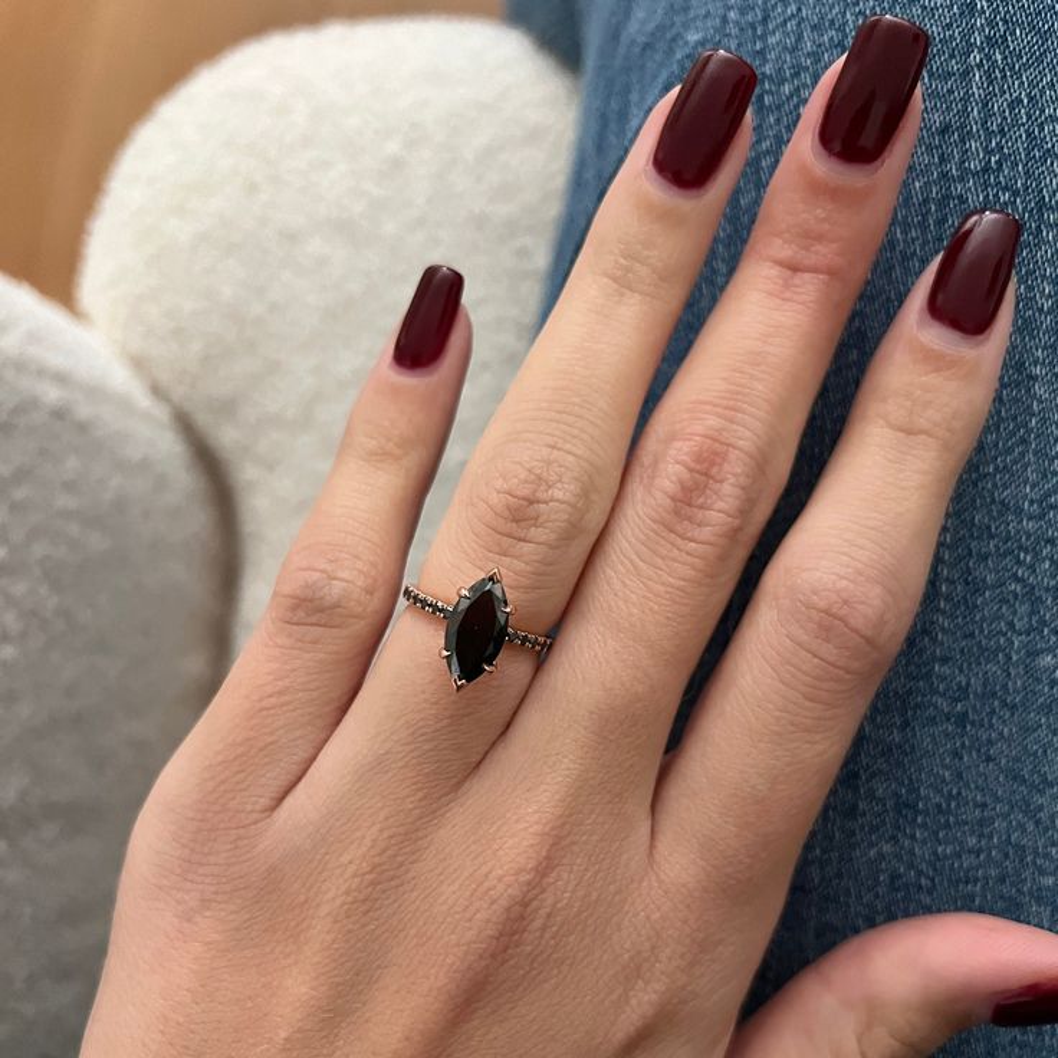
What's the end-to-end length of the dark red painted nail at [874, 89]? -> 18 millimeters
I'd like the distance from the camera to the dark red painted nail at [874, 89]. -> 180 millimeters
